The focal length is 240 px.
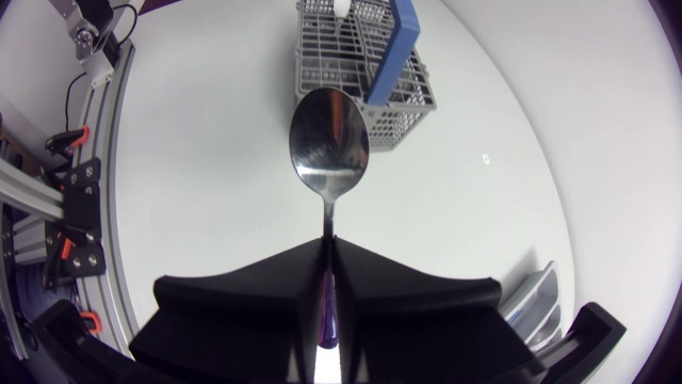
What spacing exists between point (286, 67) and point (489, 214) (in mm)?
422

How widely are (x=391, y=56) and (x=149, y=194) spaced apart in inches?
12.93

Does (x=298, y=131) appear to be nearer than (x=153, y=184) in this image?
Yes

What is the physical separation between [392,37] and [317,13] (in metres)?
0.175

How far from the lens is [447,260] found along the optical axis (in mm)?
308

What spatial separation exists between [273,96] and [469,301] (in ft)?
1.172

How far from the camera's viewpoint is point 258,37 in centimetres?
37.8

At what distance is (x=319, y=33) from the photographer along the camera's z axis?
0.247 m

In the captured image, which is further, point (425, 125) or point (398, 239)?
point (425, 125)

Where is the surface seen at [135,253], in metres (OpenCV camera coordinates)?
(-0.259, 0.098, 0.233)

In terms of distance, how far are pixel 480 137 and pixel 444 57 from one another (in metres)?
0.210

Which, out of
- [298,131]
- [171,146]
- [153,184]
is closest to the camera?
[298,131]

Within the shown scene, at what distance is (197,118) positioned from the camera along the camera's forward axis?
30.8 centimetres

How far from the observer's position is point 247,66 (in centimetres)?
35.2

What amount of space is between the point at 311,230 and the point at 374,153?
0.463 ft

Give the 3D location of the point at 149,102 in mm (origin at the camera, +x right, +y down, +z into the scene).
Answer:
(-297, -126, 301)

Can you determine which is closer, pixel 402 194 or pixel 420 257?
pixel 420 257

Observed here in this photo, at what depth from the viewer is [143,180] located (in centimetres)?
26.5

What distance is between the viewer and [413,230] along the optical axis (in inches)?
12.36

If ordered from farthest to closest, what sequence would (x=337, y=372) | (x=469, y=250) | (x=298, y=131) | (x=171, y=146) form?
(x=469, y=250) > (x=171, y=146) > (x=337, y=372) > (x=298, y=131)

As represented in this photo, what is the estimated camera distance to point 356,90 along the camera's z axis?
22.3cm

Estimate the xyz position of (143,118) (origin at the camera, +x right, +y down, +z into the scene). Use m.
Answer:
(-0.298, -0.096, 0.291)

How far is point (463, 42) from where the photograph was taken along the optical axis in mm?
512
